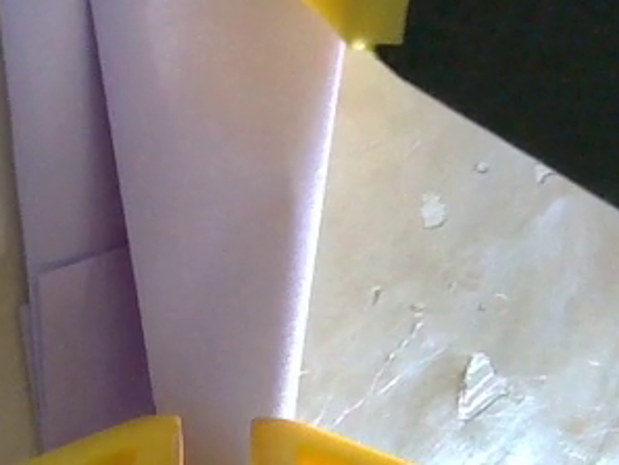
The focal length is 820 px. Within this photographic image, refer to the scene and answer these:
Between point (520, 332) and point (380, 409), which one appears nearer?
point (380, 409)

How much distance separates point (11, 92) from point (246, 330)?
0.045m

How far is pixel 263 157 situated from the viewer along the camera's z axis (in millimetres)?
111

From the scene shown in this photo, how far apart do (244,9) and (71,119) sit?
0.091ft

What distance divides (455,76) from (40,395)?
0.062 meters

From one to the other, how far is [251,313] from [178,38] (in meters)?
0.038

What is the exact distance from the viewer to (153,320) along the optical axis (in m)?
0.103

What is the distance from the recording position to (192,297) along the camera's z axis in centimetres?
10.6

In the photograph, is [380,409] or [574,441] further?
[574,441]

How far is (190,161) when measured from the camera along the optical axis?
0.339 feet

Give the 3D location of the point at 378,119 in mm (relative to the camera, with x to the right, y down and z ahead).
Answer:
(11, -19, 137)

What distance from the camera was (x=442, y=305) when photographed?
160 millimetres

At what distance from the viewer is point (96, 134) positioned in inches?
3.83

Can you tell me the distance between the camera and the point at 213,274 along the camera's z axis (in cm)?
10.8

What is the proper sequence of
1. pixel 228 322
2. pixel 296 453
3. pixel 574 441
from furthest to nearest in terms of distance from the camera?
pixel 574 441
pixel 228 322
pixel 296 453

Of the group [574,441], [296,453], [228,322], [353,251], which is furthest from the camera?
[574,441]

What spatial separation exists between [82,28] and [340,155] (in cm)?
5.1

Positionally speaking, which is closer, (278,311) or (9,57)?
(9,57)

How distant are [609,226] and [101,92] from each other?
146 millimetres

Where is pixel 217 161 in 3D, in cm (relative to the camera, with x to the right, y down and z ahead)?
(-1.2, -0.9, 10.6)

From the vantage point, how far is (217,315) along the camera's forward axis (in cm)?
10.9

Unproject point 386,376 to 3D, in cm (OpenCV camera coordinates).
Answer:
(1.3, 2.5, 15.0)

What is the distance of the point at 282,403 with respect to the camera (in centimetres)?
11.8
